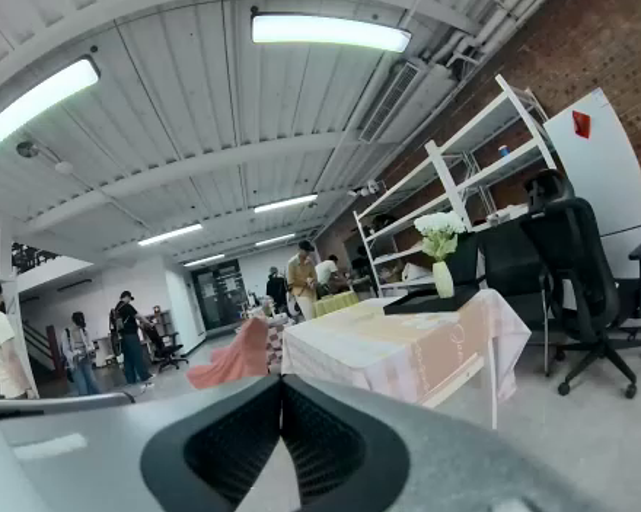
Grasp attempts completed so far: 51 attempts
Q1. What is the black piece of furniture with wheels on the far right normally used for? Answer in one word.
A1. Sitting

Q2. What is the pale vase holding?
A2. White flowers

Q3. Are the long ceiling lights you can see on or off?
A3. They are on

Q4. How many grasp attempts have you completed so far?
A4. I have completed 51 grasp attempts so far.

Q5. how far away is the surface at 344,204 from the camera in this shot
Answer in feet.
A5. 17.1 ft

